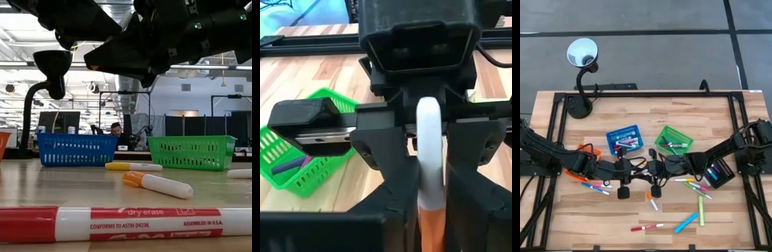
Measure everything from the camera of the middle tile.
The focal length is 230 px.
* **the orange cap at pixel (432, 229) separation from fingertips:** 1.1 in.
